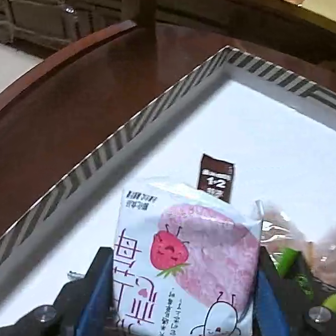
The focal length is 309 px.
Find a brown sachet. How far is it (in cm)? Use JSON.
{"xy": [218, 178], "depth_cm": 22.7}
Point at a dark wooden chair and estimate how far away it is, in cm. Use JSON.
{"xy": [64, 80], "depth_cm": 31.4}
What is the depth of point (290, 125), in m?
0.276
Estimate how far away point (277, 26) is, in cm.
51.7
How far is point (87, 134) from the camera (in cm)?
26.7
